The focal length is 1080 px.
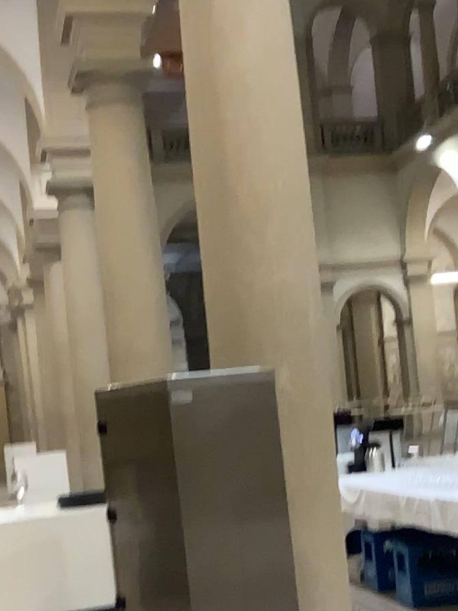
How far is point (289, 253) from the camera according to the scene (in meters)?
4.81

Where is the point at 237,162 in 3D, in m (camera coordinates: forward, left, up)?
(4.81, -0.04, 0.62)

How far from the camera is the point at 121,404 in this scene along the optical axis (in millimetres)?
3799

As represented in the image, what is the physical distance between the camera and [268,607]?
3.58 m

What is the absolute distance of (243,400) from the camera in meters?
3.64

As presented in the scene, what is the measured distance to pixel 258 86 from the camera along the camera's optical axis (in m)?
4.86

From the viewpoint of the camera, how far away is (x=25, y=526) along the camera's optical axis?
4433 millimetres

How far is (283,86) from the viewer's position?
194 inches

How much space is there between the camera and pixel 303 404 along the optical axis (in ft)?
15.9

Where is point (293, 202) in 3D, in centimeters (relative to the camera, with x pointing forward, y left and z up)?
(483, -29, 45)

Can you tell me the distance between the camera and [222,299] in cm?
482
